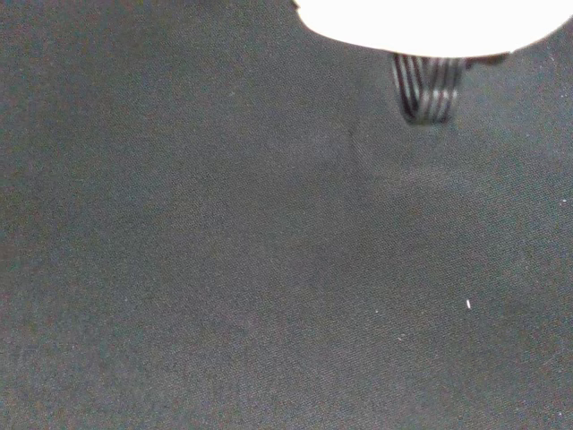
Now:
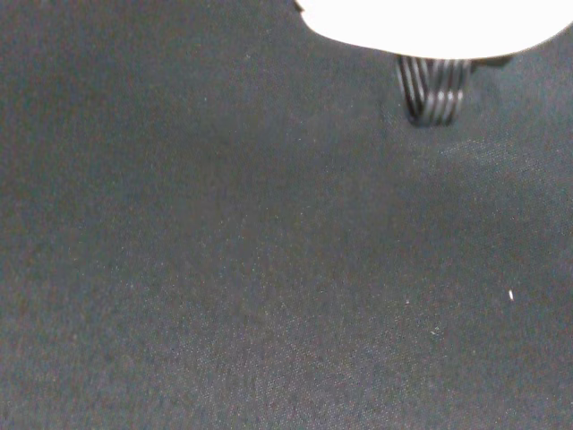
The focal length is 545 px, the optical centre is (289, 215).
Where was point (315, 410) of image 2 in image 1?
[294, 411]
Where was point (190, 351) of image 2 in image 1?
[179, 359]
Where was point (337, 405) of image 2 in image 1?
[313, 406]
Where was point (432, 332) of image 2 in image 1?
[399, 338]
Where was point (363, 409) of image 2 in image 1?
[338, 410]
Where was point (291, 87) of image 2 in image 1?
[271, 119]
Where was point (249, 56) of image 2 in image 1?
[233, 92]
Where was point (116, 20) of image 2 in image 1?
[114, 59]
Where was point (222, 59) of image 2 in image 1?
[209, 94]
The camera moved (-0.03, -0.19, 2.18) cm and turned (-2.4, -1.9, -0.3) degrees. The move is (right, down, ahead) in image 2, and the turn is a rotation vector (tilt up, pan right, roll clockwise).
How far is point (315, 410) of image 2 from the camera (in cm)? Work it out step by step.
Match in image 1: (294, 411)
Lens distortion: small
With the camera's turn undone = (294, 411) rotated by (2.4, 1.9, 0.3) degrees = (311, 386)
Disparity in y = 386 - 410 = -24 px
Pixels from centre = 386 - 215 = 171 px
Depth = (focal length * move down - pixels from centre * move ahead) / disparity = (545 * (-0.19) - 171 * 2.18) / (-24) = (-103.55 - 372.78) / (-24) = -476.33 / (-24) = 19.8 cm
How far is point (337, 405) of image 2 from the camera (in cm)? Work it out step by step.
Match in image 1: (313, 406)
Lens distortion: small
With the camera's turn undone = (313, 406) rotated by (2.4, 1.9, 0.3) degrees = (330, 381)
Disparity in y = 381 - 405 = -24 px
Pixels from centre = 381 - 215 = 166 px
Depth = (focal length * move down - pixels from centre * move ahead) / disparity = (545 * (-0.19) - 166 * 2.18) / (-24) = (-103.55 - 361.88) / (-24) = -465.43 / (-24) = 19.4 cm
